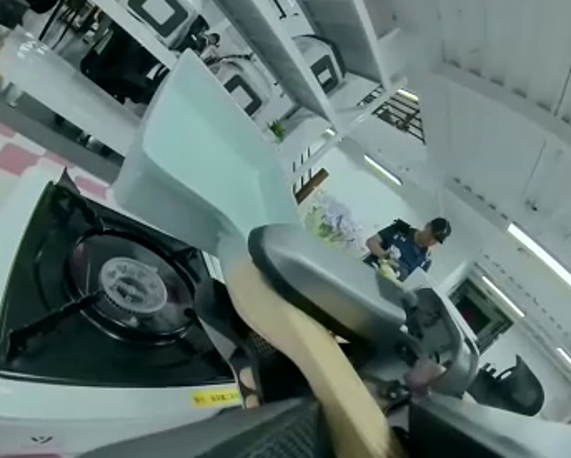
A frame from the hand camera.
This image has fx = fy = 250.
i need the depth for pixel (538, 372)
2.73 meters.

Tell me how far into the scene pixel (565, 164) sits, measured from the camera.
1.36 meters.

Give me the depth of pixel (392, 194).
4.95 meters.

